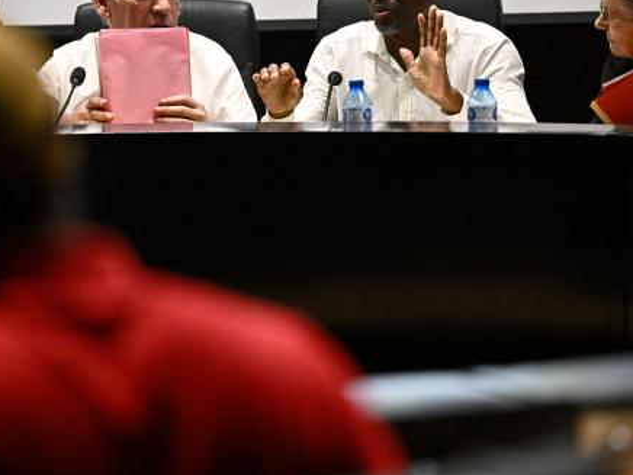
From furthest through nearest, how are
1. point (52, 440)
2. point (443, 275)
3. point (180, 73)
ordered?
point (180, 73), point (443, 275), point (52, 440)

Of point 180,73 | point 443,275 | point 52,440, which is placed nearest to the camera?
point 52,440

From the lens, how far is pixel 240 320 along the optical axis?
4.96 feet

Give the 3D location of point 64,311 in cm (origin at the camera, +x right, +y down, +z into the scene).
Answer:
(-15, 4, 146)

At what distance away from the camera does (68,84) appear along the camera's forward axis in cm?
667

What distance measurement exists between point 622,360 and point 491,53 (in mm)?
4940

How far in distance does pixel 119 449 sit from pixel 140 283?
138 mm

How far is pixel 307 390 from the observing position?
4.89 feet

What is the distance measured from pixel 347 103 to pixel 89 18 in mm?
1383

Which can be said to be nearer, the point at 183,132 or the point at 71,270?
the point at 71,270

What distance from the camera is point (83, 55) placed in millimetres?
6717

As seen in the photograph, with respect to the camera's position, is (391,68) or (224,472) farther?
(391,68)

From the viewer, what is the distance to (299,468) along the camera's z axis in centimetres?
148

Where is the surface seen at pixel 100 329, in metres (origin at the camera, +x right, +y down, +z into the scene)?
(-0.13, 0.05, 1.46)

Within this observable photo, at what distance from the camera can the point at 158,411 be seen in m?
1.44

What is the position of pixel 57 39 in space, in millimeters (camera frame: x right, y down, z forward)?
(-898, -684, 8531)

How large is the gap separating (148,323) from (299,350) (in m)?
0.10

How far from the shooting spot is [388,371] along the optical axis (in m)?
4.63

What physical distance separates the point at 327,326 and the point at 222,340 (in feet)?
10.4

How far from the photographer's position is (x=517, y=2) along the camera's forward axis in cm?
836

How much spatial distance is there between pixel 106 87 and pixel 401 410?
177 inches

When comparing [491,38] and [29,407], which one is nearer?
[29,407]

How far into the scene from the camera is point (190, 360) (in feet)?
4.79
